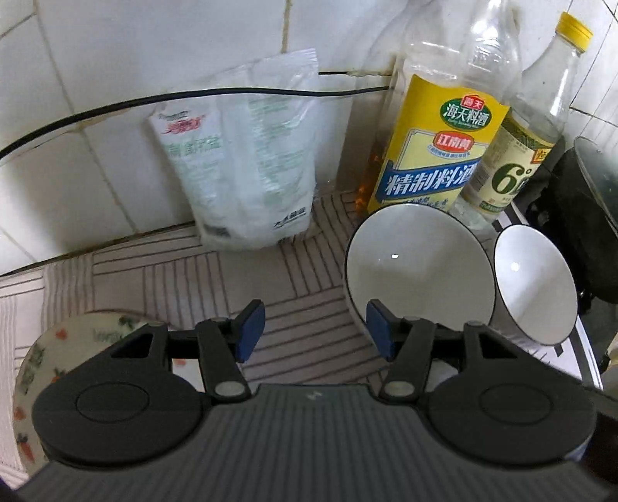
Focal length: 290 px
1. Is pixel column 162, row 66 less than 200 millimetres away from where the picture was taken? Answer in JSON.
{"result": true}
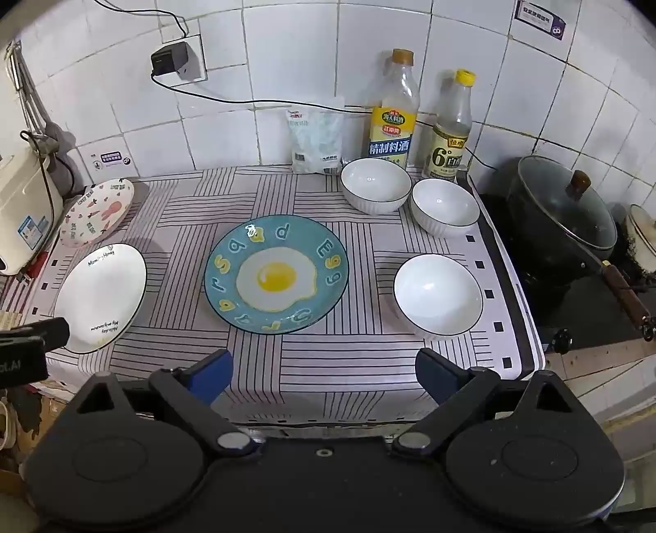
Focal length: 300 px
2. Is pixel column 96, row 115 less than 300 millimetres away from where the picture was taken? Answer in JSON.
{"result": false}
